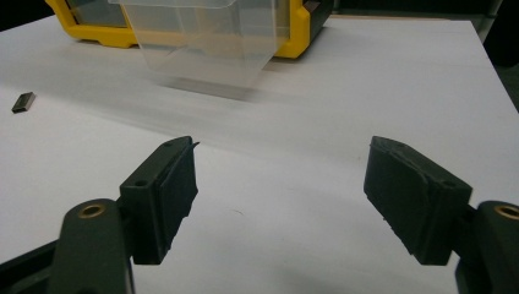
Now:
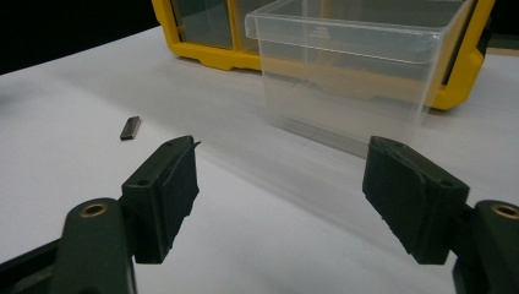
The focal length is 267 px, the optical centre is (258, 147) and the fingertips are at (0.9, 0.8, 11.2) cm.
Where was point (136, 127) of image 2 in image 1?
[29, 101]
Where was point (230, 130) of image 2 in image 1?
[123, 93]
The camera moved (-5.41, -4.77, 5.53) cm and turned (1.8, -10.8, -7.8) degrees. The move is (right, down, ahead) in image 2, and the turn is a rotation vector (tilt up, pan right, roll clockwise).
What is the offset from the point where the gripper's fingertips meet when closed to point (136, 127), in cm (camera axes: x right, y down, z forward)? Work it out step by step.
In image 1: (29, 101)
Lens distortion: small
Corrected for the turn = (29, 101) rotated by (-1.8, 10.8, 7.8) degrees = (112, 91)
Disparity in y = 91 − 127 = -36 px
Pixels from centre = 91 − 147 = -56 px
Depth = (focal length × move down − pixels from centre × move ahead) ÷ disparity = (267 × (-4.77) − (-56) × 5.53) ÷ (-36) = (-1273.59 − (-309.68)) ÷ (-36) = -963.91 ÷ (-36) = 26.8 cm
Right of the camera = (x − centre x) × depth ÷ focal length = (136 − 258) × 26.8 ÷ 267 = -12.2 cm
Down from the camera = (y − centre y) × depth ÷ focal length = (127 − 147) × 26.8 ÷ 267 = -2.0 cm
From the fingertips = (right, down, depth) − fingertips = (-12.2, -2.0, 26.8) − (0.9, 0.8, 11.2) = (-13.1, -2.8, 15.6) cm
Would the fingertips close on that exact spot? no
